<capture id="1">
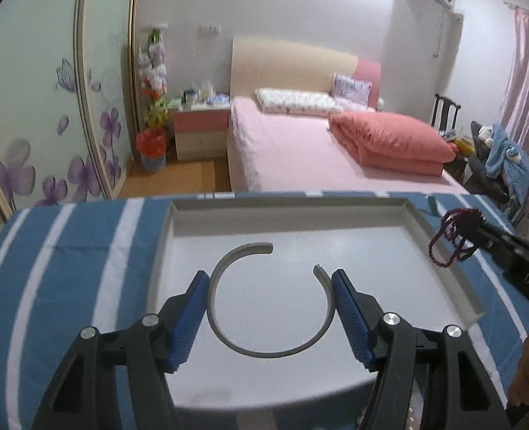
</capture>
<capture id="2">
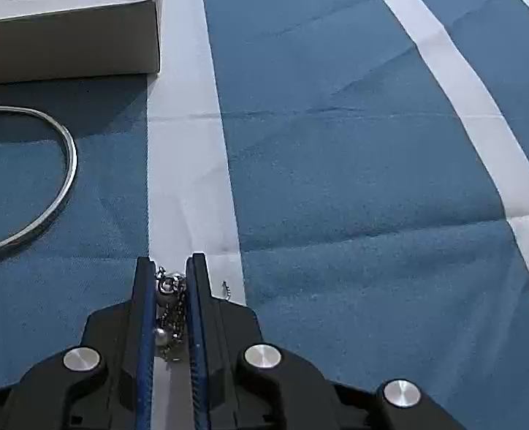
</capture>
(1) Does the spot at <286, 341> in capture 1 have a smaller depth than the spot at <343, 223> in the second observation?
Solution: no
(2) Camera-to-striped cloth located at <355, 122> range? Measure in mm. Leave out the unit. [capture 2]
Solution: 173
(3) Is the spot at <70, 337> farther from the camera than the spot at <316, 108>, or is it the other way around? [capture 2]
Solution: spot at <316, 108>
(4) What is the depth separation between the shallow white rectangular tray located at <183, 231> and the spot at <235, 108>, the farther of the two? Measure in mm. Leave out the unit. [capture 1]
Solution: 1389
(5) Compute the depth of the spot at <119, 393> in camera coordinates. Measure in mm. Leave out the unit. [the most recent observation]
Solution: 73
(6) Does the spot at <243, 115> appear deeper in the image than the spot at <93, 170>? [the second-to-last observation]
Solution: yes
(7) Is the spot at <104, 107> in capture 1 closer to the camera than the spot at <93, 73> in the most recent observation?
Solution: no
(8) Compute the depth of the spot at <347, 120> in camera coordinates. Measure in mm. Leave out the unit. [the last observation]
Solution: 173
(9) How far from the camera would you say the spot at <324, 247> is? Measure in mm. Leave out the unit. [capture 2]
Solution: 142
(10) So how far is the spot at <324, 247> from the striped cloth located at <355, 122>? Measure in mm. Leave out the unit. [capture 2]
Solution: 57
